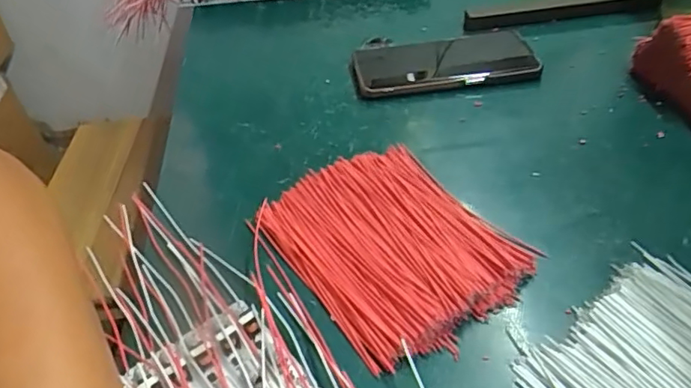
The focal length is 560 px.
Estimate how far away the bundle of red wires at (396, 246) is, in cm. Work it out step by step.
Opposite edges: (312, 171), (457, 356)
Real size across the line of sight ≈ 15.0 cm
Apparent size = √((457 - 312)² + (356 - 171)²) = 235 px
Depth = focal length · real size / apparent size = 560 · 15.0 / 235 = 35.7 cm
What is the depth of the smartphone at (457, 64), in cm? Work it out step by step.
Opposite edges: (352, 76), (534, 53)
Real size across the line of sight ≈ 17.3 cm
Apparent size = √((534 - 352)² + (76 - 53)²) = 183 px
Depth = focal length · real size / apparent size = 560 · 17.3 / 183 = 52.9 cm
